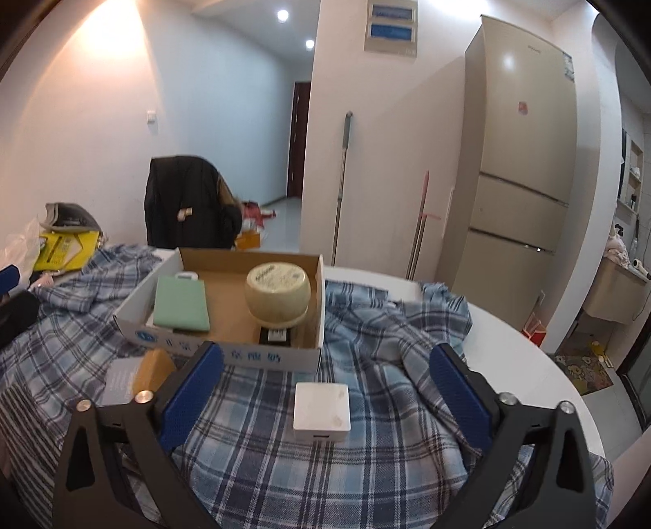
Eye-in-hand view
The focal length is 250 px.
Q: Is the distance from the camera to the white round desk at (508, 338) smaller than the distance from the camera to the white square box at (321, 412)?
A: No
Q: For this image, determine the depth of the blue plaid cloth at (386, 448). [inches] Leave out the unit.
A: 6.4
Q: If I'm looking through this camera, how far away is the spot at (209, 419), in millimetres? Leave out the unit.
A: 170
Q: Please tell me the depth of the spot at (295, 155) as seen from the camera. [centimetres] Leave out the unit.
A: 408.5
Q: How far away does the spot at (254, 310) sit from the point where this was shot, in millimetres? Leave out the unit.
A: 253
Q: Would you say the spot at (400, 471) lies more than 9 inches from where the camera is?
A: No
